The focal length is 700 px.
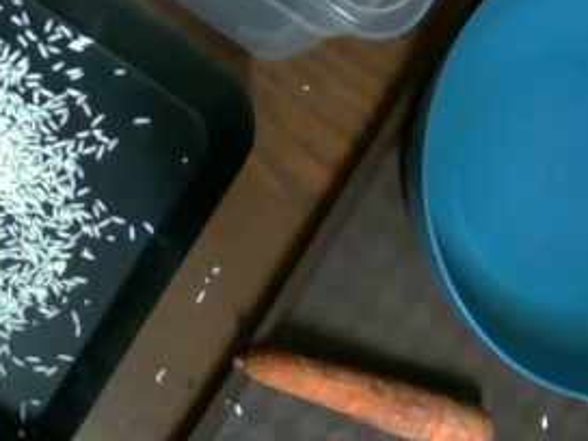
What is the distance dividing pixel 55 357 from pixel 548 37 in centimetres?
27.6

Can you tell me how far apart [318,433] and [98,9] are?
8.48 inches

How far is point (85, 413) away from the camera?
0.900 ft

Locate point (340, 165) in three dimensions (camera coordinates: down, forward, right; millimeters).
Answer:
(-25, 343, 19)

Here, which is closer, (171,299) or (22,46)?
(22,46)

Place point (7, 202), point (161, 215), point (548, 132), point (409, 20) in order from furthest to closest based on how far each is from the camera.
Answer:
point (548, 132) > point (161, 215) > point (7, 202) > point (409, 20)

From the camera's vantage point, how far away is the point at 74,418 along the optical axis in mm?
279

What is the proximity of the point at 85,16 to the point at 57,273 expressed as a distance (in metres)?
0.110

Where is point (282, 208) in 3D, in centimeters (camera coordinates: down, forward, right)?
(-0.5, 33.2, -0.7)

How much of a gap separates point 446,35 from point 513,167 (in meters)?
0.071

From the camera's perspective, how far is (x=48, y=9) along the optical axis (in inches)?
11.52

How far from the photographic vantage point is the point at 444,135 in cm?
35.3

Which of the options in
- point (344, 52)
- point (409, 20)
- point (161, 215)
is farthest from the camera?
point (344, 52)

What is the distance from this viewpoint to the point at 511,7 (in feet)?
1.138

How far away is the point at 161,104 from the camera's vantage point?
12.19 inches

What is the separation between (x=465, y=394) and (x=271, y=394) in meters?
0.100

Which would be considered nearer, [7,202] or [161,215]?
[7,202]

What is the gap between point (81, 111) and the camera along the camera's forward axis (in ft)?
0.975

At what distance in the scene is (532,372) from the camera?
0.319 m

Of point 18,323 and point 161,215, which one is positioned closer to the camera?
point 18,323

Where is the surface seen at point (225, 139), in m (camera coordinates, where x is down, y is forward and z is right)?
(-0.035, 0.305, -0.031)

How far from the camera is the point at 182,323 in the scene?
1.035 ft

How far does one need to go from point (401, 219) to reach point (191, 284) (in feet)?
0.346
